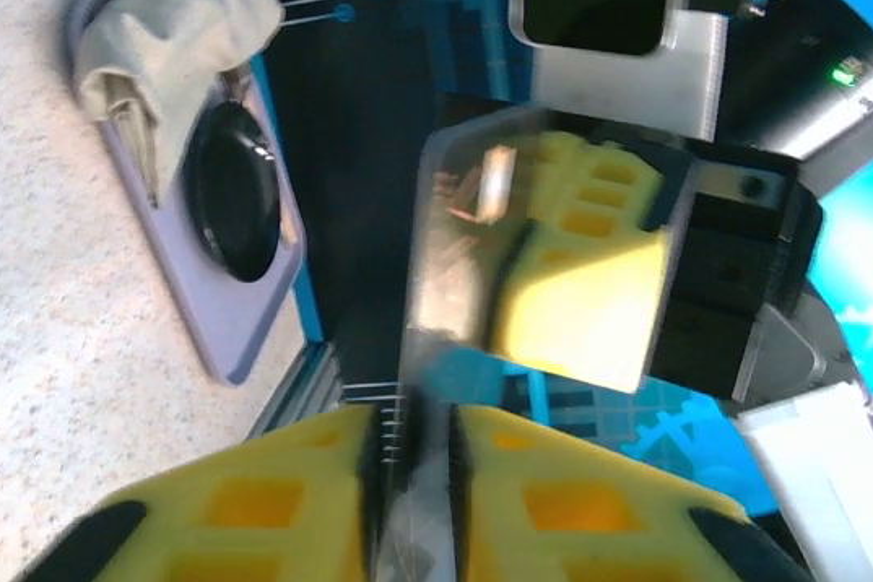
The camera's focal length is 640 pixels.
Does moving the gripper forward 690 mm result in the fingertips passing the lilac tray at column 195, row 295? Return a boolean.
True
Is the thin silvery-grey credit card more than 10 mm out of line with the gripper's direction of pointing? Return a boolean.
True
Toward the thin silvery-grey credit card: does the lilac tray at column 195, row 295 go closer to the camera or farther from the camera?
Closer.
